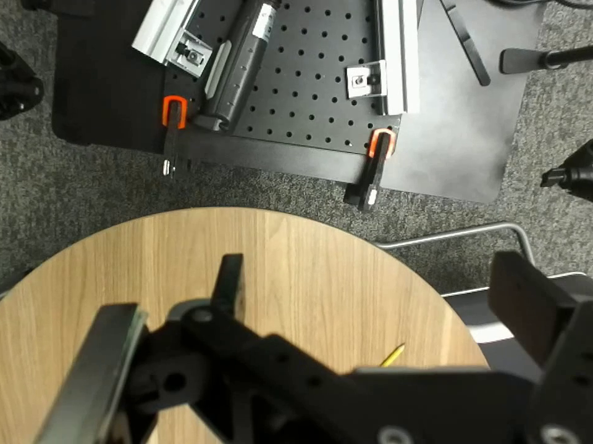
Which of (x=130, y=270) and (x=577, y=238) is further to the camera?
(x=577, y=238)

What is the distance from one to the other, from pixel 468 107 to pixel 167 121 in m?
0.399

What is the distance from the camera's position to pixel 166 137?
583 mm

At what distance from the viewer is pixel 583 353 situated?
93 mm

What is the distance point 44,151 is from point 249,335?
143.4 centimetres

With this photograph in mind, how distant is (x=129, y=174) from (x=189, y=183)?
0.588 feet

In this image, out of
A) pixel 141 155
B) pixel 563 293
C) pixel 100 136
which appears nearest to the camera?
pixel 563 293

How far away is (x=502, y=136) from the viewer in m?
0.626

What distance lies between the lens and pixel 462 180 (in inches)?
25.02

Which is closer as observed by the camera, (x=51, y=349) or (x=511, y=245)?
(x=51, y=349)

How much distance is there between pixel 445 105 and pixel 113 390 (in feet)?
1.987

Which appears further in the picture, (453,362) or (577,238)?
(577,238)

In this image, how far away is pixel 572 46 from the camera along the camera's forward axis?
1314mm

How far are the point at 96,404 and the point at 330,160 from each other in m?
0.547

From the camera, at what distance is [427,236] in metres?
1.427

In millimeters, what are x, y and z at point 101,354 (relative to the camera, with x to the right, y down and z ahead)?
(-42, 29, 97)

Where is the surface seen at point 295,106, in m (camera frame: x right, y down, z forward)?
(-0.001, -0.150, 0.586)

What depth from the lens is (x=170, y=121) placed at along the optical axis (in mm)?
574

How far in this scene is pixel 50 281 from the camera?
0.664 meters

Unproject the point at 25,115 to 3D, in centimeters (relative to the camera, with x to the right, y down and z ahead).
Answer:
(-77.9, -30.6, 129.4)

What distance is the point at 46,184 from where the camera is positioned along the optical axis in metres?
1.338

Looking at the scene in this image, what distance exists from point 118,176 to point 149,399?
1339 mm

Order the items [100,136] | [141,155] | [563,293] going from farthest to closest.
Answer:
[141,155] → [100,136] → [563,293]
